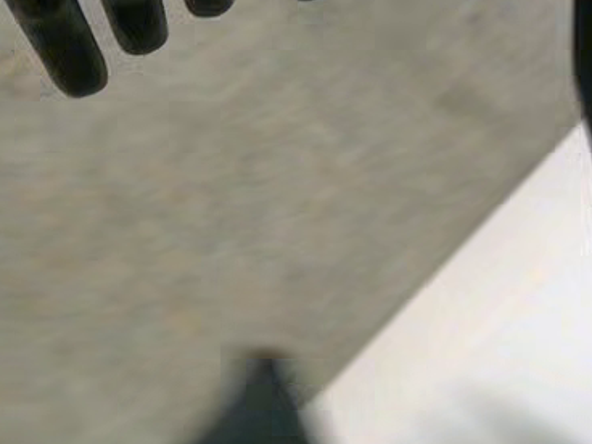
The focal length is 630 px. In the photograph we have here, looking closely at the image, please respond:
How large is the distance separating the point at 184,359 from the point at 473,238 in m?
0.30

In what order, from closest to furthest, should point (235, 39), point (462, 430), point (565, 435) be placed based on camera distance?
point (565, 435) → point (462, 430) → point (235, 39)

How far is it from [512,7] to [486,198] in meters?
0.19

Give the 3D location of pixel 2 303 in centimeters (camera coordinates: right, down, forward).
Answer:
(-25.9, 7.2, 56.8)

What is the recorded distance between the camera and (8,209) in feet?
1.85

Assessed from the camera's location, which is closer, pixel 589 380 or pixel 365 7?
pixel 589 380

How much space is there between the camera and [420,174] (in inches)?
24.33

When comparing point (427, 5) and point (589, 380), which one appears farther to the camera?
point (427, 5)

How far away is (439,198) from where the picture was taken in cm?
62.2

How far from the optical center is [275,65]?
1.938 ft

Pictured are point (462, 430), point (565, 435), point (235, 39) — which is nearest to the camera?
point (565, 435)

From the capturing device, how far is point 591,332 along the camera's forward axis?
358 millimetres

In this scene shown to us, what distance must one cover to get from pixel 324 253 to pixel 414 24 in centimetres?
23.7

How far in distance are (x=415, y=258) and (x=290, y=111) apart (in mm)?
188

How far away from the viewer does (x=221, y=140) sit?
0.59 m

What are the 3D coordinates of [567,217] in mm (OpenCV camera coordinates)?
(216, -3, 493)

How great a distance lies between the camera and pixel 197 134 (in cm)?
58.4

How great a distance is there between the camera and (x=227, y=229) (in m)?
0.59

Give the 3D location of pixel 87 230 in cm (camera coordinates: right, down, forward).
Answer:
(-18.6, 0.8, 57.5)

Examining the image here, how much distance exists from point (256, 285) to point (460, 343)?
21.0 centimetres

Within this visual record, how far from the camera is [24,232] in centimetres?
56.7

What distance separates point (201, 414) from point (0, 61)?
36.3cm

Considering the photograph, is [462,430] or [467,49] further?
[467,49]
